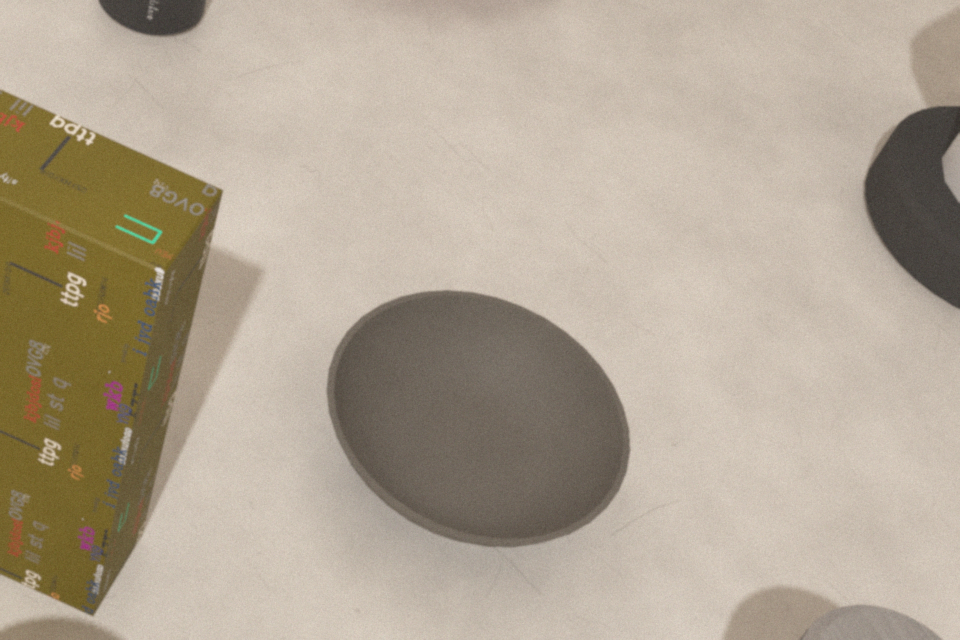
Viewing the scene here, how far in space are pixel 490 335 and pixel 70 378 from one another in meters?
0.243

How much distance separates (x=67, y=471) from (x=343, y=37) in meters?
0.369

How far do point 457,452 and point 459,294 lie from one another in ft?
0.225

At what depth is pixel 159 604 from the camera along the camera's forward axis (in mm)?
571

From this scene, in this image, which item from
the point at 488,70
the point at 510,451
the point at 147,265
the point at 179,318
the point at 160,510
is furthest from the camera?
the point at 488,70

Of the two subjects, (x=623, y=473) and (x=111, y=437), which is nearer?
(x=111, y=437)

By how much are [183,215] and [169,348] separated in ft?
0.180

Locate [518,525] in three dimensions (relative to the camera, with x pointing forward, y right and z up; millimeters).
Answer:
(628, 15, -82)

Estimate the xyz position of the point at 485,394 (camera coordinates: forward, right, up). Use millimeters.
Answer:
(675, 2, -32)

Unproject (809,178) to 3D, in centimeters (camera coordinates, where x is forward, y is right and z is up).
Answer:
(84.6, 17.8, 7.6)

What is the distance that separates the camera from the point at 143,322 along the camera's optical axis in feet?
1.450

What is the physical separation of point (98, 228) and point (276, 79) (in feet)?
1.175

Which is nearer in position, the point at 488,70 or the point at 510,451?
the point at 510,451

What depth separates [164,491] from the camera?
23.71 inches

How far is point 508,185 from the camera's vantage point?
773 millimetres

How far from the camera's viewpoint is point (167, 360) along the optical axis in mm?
484

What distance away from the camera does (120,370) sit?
0.460 m

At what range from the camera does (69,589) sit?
1.810 feet

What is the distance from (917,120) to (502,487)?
352mm

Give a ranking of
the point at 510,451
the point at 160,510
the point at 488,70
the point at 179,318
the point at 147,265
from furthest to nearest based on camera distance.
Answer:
the point at 488,70
the point at 510,451
the point at 160,510
the point at 179,318
the point at 147,265

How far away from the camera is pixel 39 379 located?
0.475 m

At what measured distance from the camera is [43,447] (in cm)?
49.8
